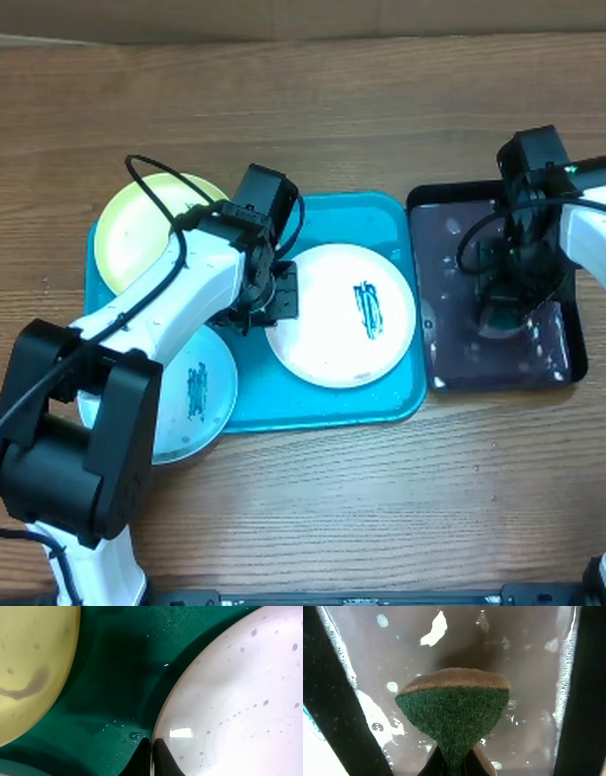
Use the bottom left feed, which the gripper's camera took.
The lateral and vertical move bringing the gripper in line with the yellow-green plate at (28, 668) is 6.8 centimetres to the left and 4.7 centimetres up.
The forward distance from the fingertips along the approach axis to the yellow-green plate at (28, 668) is 1.1 centimetres.
